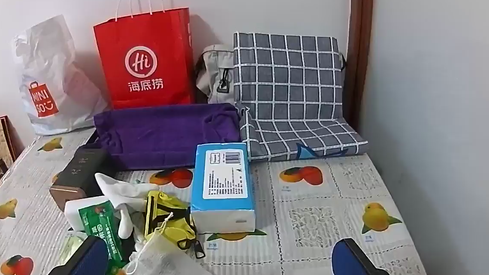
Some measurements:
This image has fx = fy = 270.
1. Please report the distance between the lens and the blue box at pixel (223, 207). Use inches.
14.2in
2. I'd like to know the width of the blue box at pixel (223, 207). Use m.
0.089m
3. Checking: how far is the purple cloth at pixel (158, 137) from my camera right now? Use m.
0.605m
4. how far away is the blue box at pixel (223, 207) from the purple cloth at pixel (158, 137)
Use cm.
31.0cm
